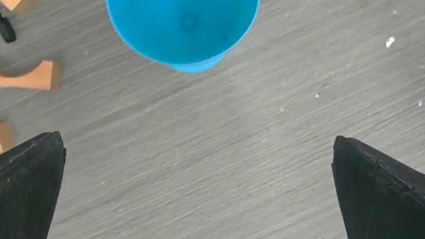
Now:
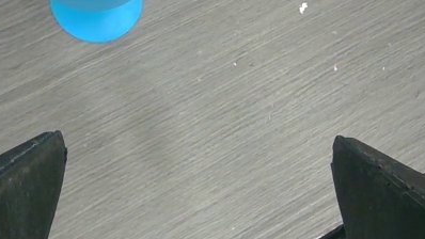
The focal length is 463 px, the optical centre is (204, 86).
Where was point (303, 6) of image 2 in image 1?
[390, 41]
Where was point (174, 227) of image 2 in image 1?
out of view
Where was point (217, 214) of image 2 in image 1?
[291, 236]
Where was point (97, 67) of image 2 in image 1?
[188, 95]
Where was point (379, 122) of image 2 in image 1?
out of view
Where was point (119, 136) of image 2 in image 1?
[205, 157]
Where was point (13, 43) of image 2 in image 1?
[117, 71]
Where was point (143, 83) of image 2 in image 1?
[229, 111]
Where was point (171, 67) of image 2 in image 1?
[256, 97]
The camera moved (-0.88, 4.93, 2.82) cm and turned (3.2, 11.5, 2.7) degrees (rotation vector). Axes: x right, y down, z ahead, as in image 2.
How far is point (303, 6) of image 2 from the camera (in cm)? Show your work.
In image 1: (390, 41)
Lens distortion: small
Corrected for the turn = (390, 41) rotated by (-3.2, -11.5, -2.7) degrees = (287, 63)
Disparity in y = 63 − 6 = 57 px
Pixels from centre = 63 − 86 = -23 px
Depth = (focal length × move down − pixels from centre × move ahead) ÷ disparity = (463 × 4.93 − (-23) × 2.82) ÷ 57 = (2282.59 − (-64.86)) ÷ 57 = 2347.45 ÷ 57 = 41.2 cm
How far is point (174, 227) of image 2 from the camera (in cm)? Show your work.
In image 1: out of view, so can't triangulate
Depth ≈ 38.2 cm
